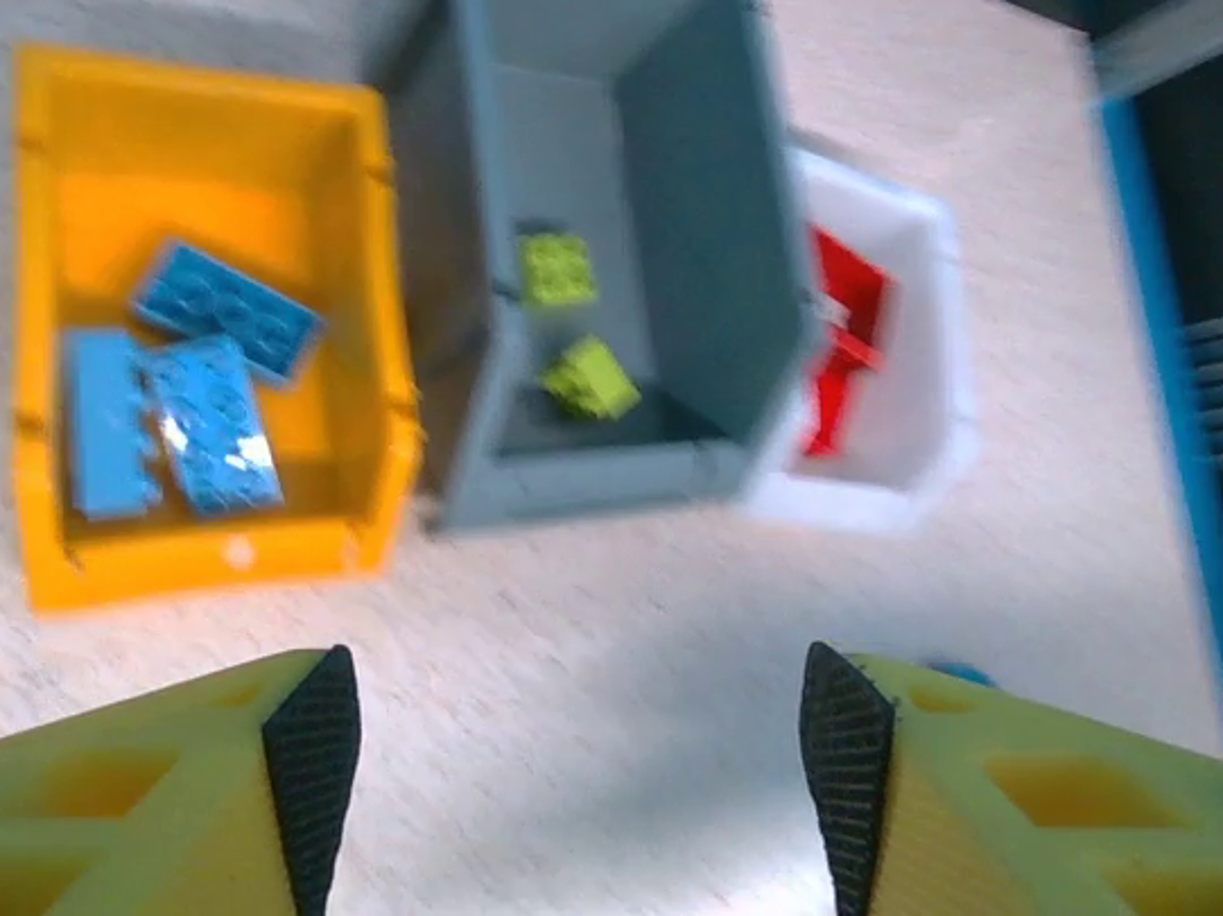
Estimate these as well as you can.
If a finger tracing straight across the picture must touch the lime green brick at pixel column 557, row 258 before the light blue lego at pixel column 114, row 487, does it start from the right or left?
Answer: right
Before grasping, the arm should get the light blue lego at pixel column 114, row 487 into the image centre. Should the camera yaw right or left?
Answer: left
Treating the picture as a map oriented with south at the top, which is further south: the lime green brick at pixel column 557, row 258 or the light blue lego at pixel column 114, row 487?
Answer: the lime green brick
